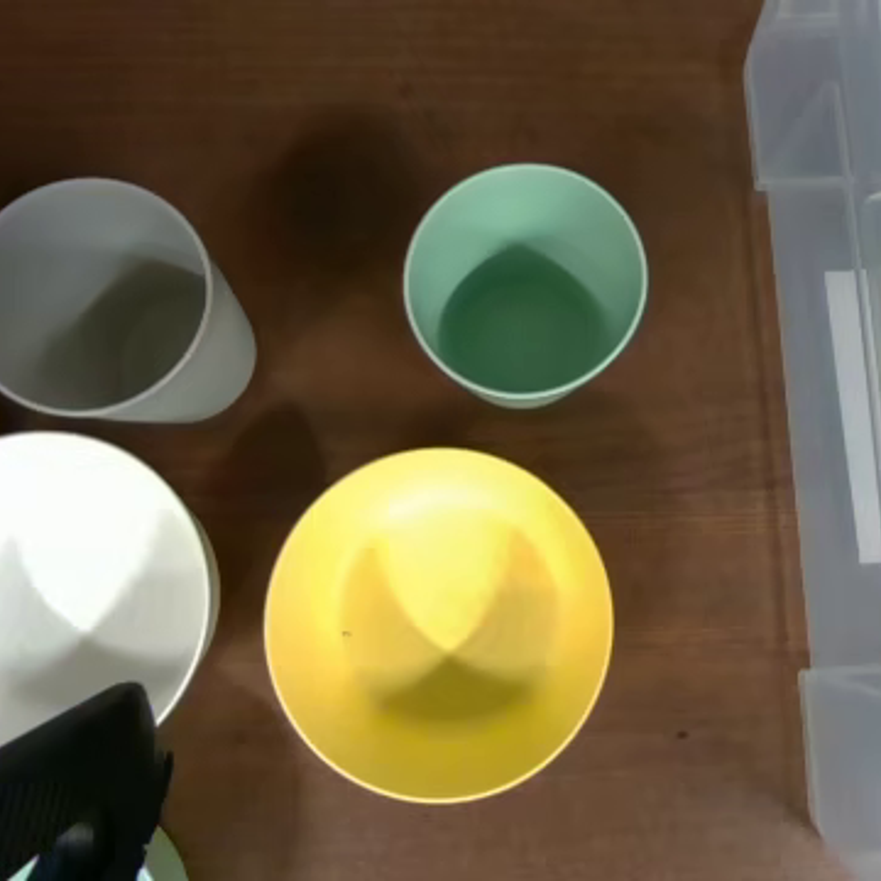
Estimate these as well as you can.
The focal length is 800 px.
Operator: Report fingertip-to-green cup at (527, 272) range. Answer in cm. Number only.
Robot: 25.5
